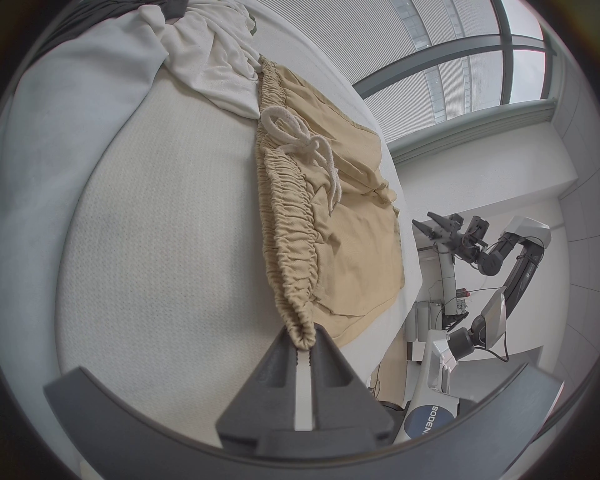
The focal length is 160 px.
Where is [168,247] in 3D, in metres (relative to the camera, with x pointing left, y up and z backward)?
(0.068, -0.004, -0.071)

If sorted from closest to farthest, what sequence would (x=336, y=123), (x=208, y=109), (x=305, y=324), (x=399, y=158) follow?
1. (x=305, y=324)
2. (x=208, y=109)
3. (x=336, y=123)
4. (x=399, y=158)

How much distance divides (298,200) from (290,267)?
4.4cm

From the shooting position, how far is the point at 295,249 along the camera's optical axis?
0.089 meters

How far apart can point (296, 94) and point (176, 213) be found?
204mm

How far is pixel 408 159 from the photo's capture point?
1.565 metres

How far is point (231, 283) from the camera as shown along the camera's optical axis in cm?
9.2

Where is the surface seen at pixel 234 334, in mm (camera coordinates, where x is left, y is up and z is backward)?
(39, -57, -85)

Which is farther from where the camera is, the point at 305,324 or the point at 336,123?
the point at 336,123

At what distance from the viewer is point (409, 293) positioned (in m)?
0.504

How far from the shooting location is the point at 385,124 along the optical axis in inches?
49.92

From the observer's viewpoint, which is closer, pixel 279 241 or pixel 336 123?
pixel 279 241

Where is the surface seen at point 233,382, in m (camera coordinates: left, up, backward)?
(0.040, -0.087, -0.075)

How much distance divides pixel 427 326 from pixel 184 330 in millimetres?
2701

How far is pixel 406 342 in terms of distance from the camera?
2016 mm

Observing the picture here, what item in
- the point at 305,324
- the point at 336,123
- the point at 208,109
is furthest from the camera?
the point at 336,123

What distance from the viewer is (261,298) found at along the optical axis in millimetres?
105

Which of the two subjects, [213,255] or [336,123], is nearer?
[213,255]

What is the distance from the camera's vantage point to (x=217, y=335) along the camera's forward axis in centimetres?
7.8

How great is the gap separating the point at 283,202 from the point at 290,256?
0.110 feet

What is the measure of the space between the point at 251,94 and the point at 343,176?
142 mm

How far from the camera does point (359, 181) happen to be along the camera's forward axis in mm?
213
